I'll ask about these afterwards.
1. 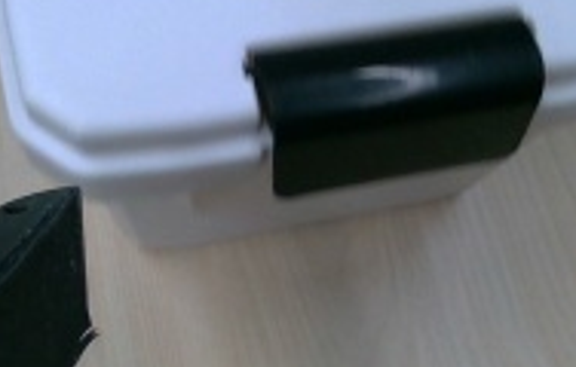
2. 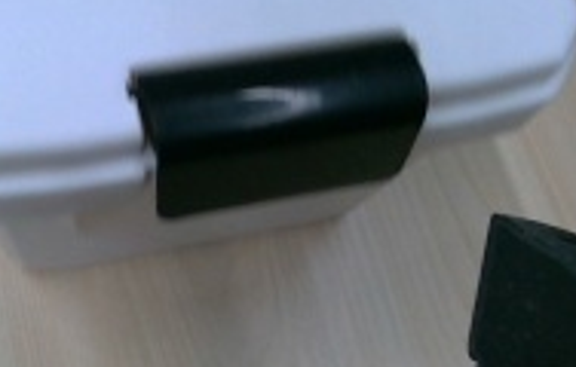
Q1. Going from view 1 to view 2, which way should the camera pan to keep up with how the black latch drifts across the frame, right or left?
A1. left

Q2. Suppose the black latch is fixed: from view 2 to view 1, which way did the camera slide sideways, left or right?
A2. left

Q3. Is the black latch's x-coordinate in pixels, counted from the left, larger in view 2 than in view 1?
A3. no

